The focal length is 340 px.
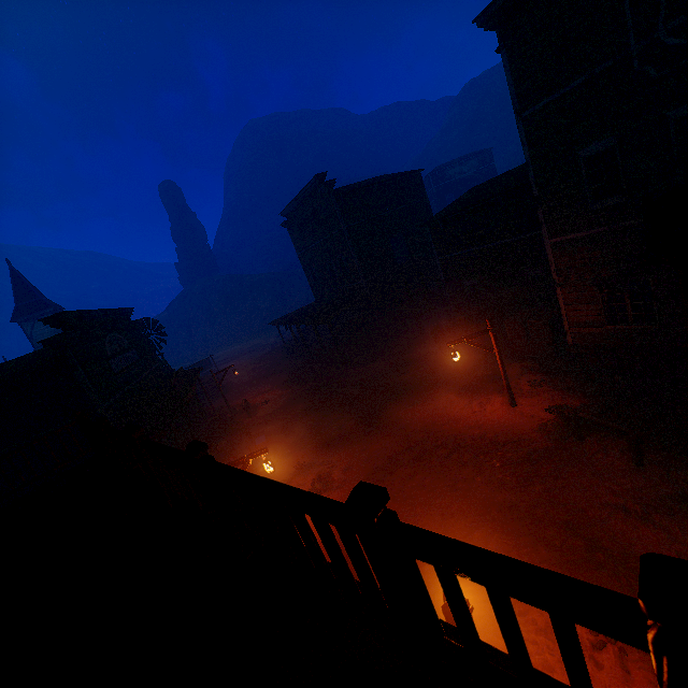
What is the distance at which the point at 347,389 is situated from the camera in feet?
65.8

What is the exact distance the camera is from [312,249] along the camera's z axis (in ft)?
97.8

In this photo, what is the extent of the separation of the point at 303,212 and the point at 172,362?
56.2m

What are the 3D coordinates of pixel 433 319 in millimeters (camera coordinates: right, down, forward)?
(7176, -1934, 27500)

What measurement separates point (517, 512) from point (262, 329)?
2324 inches

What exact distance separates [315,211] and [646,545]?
25622 millimetres

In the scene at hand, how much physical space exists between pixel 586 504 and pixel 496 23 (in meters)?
13.4

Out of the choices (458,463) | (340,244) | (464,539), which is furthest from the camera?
(340,244)

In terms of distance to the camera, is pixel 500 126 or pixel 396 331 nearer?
pixel 396 331

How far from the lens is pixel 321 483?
11.9 metres

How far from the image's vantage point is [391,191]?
84.0ft

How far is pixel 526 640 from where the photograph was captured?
581cm

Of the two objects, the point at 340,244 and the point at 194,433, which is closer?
the point at 194,433

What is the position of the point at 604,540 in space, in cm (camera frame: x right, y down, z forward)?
(521, 392, 687)

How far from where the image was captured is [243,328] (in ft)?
216

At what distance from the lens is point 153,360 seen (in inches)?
872

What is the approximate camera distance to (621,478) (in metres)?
8.00

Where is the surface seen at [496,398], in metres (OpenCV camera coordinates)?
(5.87, 2.09, 13.27)

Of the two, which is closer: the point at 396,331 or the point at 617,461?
the point at 617,461

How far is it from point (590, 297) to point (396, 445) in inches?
326

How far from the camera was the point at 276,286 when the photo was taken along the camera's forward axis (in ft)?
225

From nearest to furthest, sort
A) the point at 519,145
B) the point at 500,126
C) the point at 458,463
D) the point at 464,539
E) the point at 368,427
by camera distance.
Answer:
the point at 464,539 → the point at 458,463 → the point at 368,427 → the point at 519,145 → the point at 500,126

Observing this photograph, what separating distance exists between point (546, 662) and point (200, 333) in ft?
247
